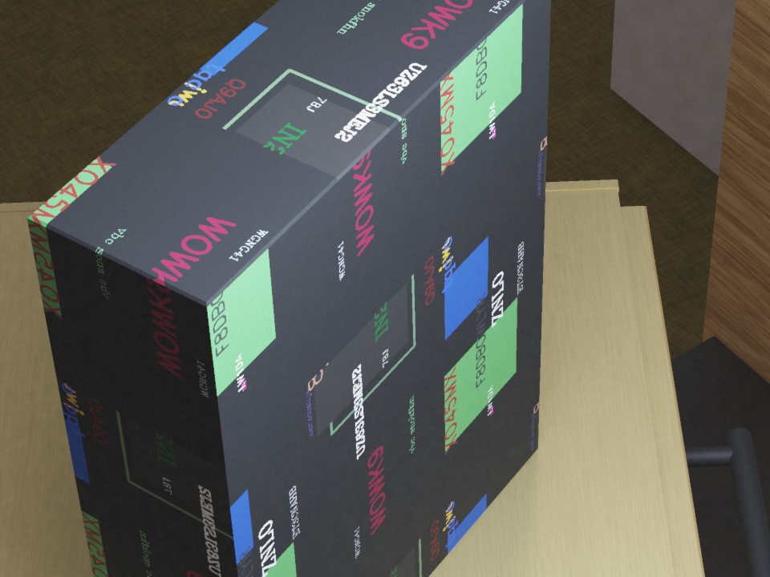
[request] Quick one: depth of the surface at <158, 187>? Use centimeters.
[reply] About 64.5cm
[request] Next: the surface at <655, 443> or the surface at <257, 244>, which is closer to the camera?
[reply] The surface at <257, 244>
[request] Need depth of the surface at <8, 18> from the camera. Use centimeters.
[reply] About 319.2cm
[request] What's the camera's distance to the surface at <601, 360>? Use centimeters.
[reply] About 89.6cm
